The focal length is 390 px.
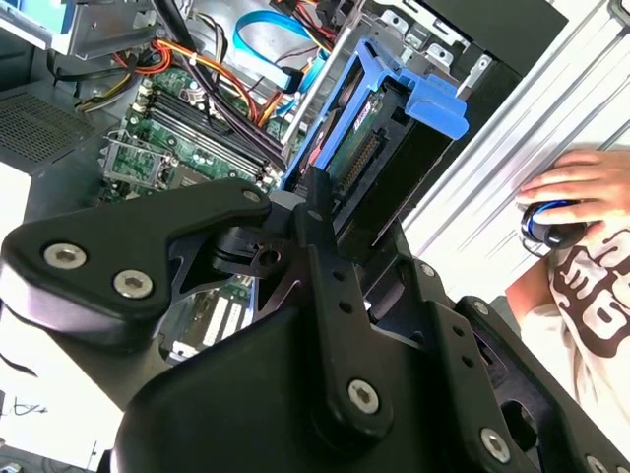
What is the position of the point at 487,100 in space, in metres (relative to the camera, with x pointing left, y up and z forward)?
(-0.107, 0.083, 0.238)

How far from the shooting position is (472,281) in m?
0.530

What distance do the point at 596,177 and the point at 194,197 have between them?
17.46 inches

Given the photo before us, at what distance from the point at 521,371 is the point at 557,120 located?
406mm

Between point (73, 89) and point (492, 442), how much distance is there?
48.1 centimetres

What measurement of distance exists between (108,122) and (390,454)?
0.444m

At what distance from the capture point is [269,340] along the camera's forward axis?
7.5 cm

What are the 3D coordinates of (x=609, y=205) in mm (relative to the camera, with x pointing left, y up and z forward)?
(-301, 29, 391)

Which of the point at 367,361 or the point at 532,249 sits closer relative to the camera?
the point at 367,361

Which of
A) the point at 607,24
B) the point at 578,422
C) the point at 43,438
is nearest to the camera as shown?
the point at 578,422

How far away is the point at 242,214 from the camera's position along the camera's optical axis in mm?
101

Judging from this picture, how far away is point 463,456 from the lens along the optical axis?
0.214ft

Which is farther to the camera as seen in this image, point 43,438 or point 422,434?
point 43,438

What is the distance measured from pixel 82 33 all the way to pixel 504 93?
271mm

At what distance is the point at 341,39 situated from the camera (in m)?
0.248

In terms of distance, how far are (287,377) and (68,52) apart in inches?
10.84

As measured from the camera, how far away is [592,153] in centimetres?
40.8

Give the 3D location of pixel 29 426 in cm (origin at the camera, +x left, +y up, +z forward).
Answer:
(148.3, -99.9, 200.8)

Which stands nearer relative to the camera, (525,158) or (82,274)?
(82,274)

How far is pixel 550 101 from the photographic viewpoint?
0.403 m

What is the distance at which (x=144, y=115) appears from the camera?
39.8 centimetres

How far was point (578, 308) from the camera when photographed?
0.580m

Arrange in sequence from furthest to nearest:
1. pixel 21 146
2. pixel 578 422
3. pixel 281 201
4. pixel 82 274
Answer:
pixel 21 146 → pixel 281 201 → pixel 578 422 → pixel 82 274
